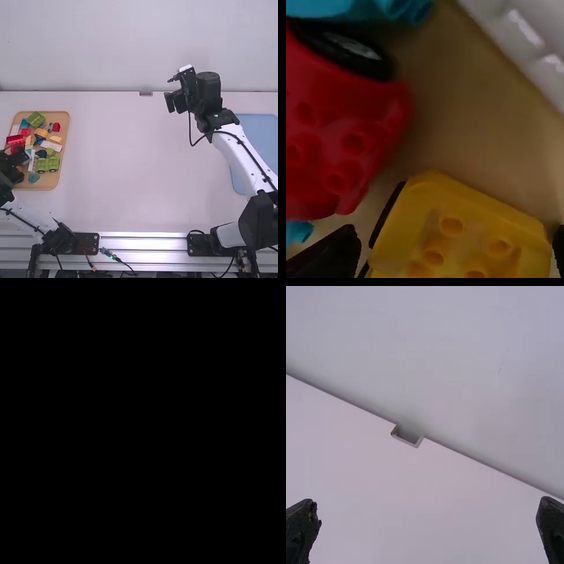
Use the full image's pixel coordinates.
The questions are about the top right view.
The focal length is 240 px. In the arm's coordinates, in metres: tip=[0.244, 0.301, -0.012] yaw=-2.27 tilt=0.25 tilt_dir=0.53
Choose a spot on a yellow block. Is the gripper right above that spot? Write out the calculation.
Yellow block: pixel (454, 226)
Going straight down, the gripper lands at: (454, 238)
Error right in the image ≈ 0.001 m
Error up in the image ≈ 0.013 m
Image right, in the arm's axes = (cos(yaw), sin(yaw)) = (cos(-2.27), sin(-2.27)) = (-0.644, -0.765)
Image up, in the arm's axes = (-sin(yaw), cos(yaw)) = (0.765, -0.644)
Move = error right * image right + error up * image up = 0.001 * (-0.644, -0.765) + 0.013 * (0.765, -0.644) = (0.009, -0.009) m
New position = tip + move = (0.244, 0.301) + (0.009, -0.009) = (0.253, 0.292) m
Distance to move = sqrt(0.009^2 + (-0.009)^2) = 0.013 m
Lined up (within 0.02 m)? 0.013 < 0.02, so yes
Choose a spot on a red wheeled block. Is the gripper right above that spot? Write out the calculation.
Red wheeled block: pixel (312, 137)
Going straight down, the gripper lands at: (454, 238)
Error right in the image ≈ -0.046 m
Error up in the image ≈ 0.042 m
Image right, in the arm's axes = (cos(yaw), sin(yaw)) = (cos(-2.27), sin(-2.27)) = (-0.644, -0.765)
Image up, in the arm's axes = (-sin(yaw), cos(yaw)) = (0.765, -0.644)
Move = error right * image right + error up * image up = -0.046 * (-0.644, -0.765) + 0.042 * (0.765, -0.644) = (0.062, 0.008) m
New position = tip + move = (0.244, 0.301) + (0.062, 0.008) = (0.306, 0.309) m
Distance to move = sqrt(0.062^2 + 0.008^2) = 0.063 m
Lined up (within 0.02 m)? 0.063 >= 0.02, so no
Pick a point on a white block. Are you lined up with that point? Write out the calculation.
White block: pixel (532, 46)
Going straight down, the gripper lands at: (454, 238)
Error right in the image ≈ 0.022 m
Error up in the image ≈ 0.070 m
Image right, in the arm's axes = (cos(yaw), sin(yaw)) = (cos(-2.27), sin(-2.27)) = (-0.644, -0.765)
Image up, in the arm's axes = (-sin(yaw), cos(yaw)) = (0.765, -0.644)
Move = error right * image right + error up * image up = 0.022 * (-0.644, -0.765) + 0.070 * (0.765, -0.644) = (0.039, -0.062) m
New position = tip + move = (0.244, 0.301) + (0.039, -0.062) = (0.283, 0.239) m
Distance to move = sqrt(0.039^2 + (-0.062)^2) = 0.073 m
Lined up (within 0.02 m)? 0.073 >= 0.02, so no
